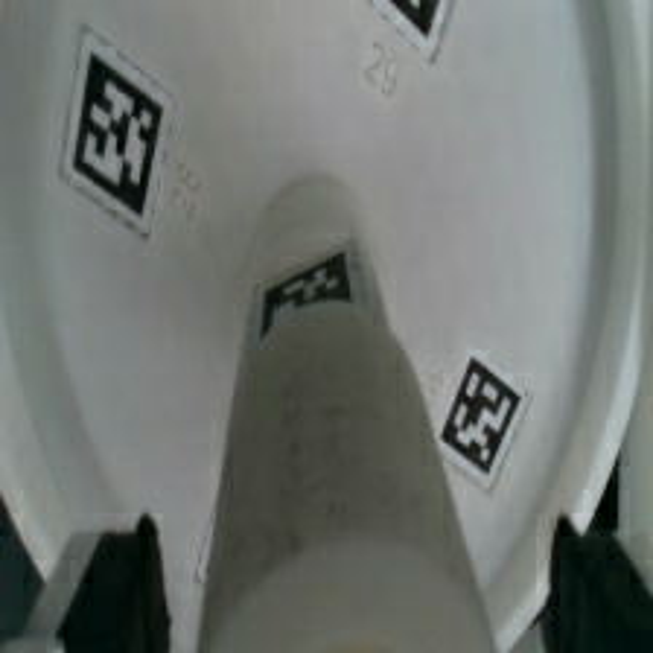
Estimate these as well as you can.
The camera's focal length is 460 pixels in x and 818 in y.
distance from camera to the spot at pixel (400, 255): 14.4 centimeters.
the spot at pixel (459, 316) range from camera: 15.0 centimeters.
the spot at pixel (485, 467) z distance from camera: 16.4 centimeters.
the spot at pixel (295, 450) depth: 6.3 centimeters.
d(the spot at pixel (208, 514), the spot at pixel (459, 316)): 9.4 centimeters.
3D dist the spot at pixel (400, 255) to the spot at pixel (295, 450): 8.8 centimeters.
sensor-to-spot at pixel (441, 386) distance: 15.6 centimeters.
